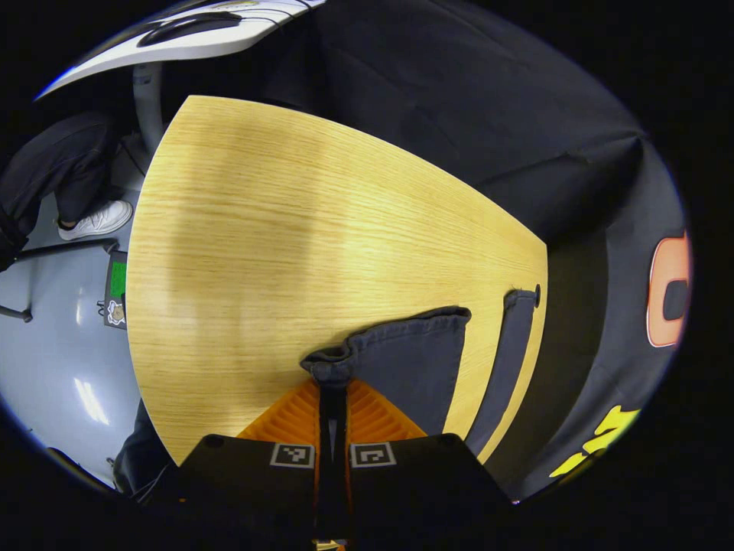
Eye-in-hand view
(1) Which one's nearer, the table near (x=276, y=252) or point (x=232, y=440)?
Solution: Point (x=232, y=440)
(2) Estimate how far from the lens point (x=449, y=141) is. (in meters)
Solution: 0.607 m
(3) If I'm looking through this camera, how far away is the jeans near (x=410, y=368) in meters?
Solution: 0.188 m
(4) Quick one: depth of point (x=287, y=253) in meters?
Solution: 0.132 m
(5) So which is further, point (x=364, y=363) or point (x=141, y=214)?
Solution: Point (x=364, y=363)
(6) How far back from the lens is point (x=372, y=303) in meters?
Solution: 0.171 m
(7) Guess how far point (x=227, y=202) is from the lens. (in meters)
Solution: 0.109 m
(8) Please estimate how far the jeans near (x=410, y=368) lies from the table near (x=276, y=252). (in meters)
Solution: 0.146 m
